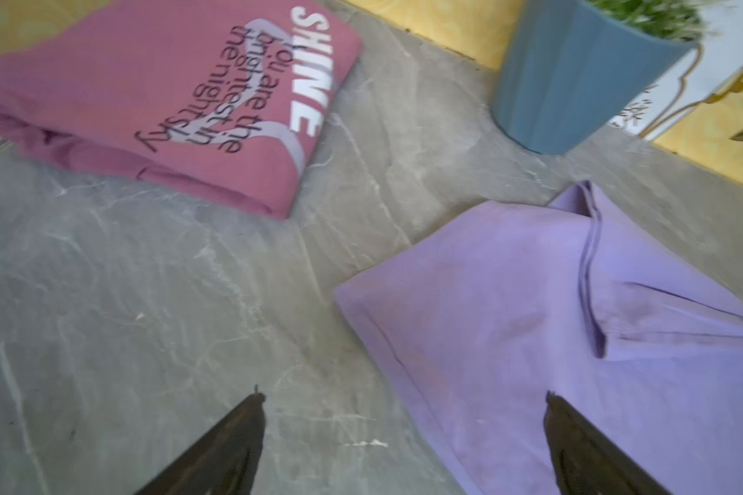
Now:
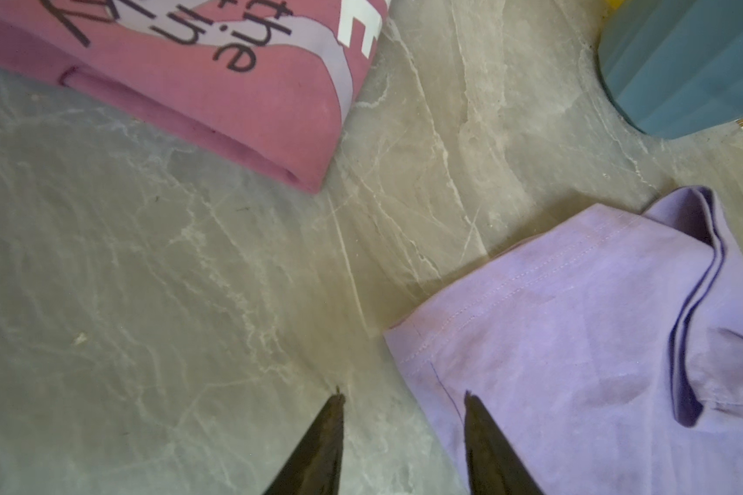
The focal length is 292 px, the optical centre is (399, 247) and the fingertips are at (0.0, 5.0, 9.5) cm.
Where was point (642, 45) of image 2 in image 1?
[509, 96]
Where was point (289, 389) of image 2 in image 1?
[268, 342]
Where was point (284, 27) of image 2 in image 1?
[257, 127]
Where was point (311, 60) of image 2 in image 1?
[274, 142]
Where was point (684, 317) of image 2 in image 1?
[584, 273]
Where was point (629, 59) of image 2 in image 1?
[507, 103]
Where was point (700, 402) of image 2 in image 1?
[603, 333]
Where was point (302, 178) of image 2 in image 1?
[272, 207]
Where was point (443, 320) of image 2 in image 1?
[376, 284]
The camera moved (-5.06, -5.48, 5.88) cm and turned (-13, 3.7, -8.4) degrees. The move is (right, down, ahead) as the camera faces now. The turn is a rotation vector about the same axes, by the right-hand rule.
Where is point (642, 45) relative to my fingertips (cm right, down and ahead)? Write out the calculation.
Match in image 1: (509, 96)
Lens distortion: small
With the camera's turn undone = (509, 96) rotated by (13, -3.7, 8.4) degrees = (531, 25)
Disparity in x = 531 − 642 = -111 px
Pixels from centre = 531 − 399 = 132 px
Depth = (focal length × move right − pixels from centre × move ahead) / disparity = (292 × (-5.06) − 132 × 5.88) / (-111) = (-1477.52 − 776.16) / (-111) = -2253.68 / (-111) = 20.3 cm
Right of the camera ≈ 16.9 cm
Down from the camera ≈ -13.1 cm
From the fingertips = (right, down, depth) − fingertips = (16.9, -13.1, 20.3) − (0.0, 5.0, 9.5) = (16.9, -18.1, 10.8) cm
Between the fingers? no
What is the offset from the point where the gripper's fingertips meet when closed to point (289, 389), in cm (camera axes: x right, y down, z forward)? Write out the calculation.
Match in image 1: (268, 342)
Lens distortion: small
With the camera's turn undone = (268, 342) rotated by (13, -3.7, 8.4) degrees = (243, 254)
Disparity in y = 254 − 389 = -135 px
Pixels from centre = 254 − 247 = 7 px
Depth = (focal length × move down − pixels from centre × move ahead) / disparity = (292 × (-5.48) − 7 × 5.88) / (-135) = (-1600.16 − 41.16) / (-135) = -1641.32 / (-135) = 12.2 cm
Right of the camera ≈ -4.6 cm
Down from the camera ≈ 5.5 cm
From the fingertips = (right, down, depth) − fingertips = (-4.6, 5.5, 12.2) − (0.0, 5.0, 9.5) = (-4.6, 0.5, 2.7) cm
Between the fingers? no
